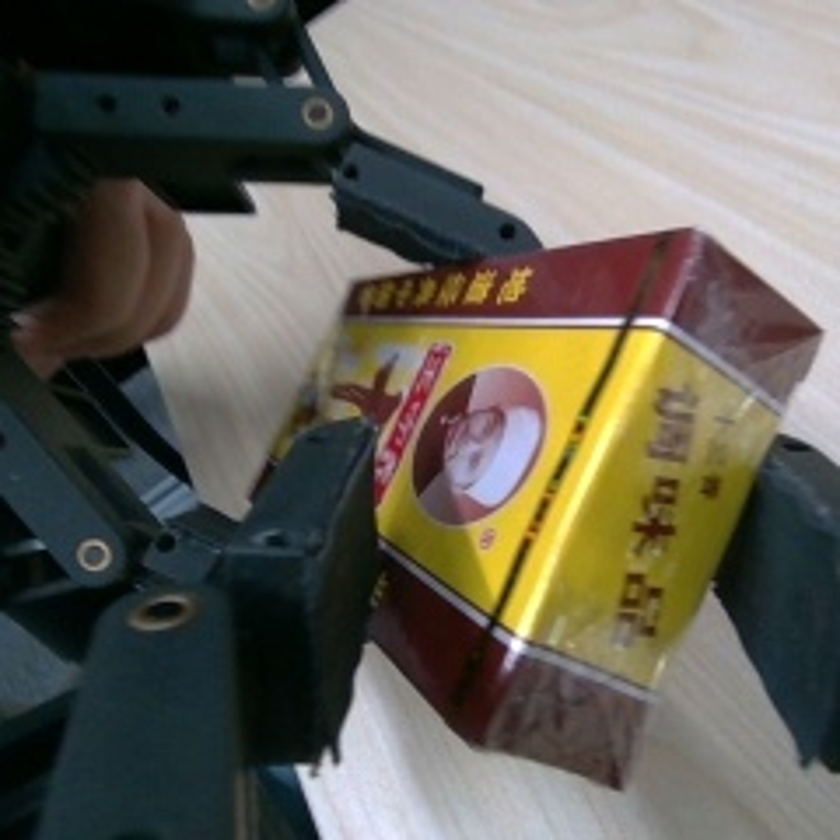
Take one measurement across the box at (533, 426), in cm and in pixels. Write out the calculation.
Actual span ≈ 5.9 cm
Endpoints: (417, 687), (615, 243)
Apparent span = √((615 − 417)² + (687 − 243)²) = 486 px
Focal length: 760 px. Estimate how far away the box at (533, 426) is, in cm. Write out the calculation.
Distance from the camera = focal length × actual span ÷ apparent span = 760 × 5.9 ÷ 486 = 9.2 cm
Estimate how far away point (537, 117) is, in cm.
30.3
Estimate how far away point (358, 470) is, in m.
0.085
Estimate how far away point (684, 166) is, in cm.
25.0
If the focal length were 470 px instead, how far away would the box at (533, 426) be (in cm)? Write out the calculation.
Distance from the camera = focal length × actual span ÷ apparent span = 470 × 5.9 ÷ 486 = 5.7 cm
